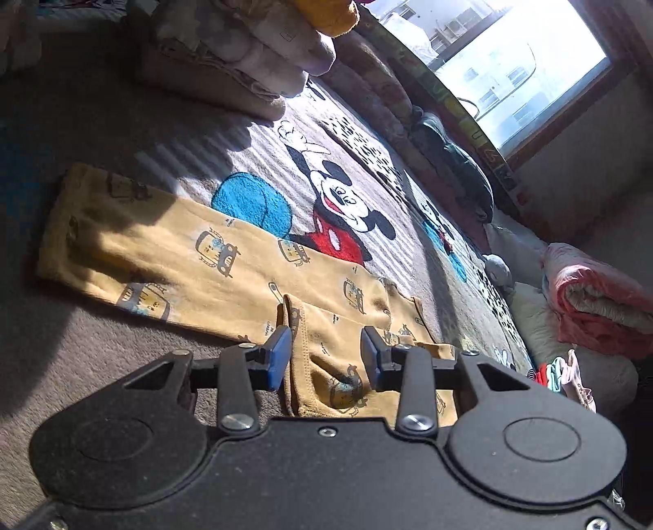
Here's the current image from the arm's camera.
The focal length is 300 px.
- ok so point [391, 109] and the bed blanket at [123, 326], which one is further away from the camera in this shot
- point [391, 109]
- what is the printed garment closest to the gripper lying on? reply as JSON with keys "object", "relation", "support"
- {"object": "printed garment", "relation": "on", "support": "blanket"}
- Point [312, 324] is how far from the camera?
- 203 mm
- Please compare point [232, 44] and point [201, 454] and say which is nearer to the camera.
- point [201, 454]
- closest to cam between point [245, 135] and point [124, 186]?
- point [124, 186]
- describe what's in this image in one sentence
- A black gripper with blue fingertips reaches toward a partly folded yellow printed garment on a sunlit bed with a Mickey Mouse blanket, with stacked and rolled fabrics around it and a window behind.
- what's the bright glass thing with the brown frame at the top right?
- It's a window with buildings visible outside.
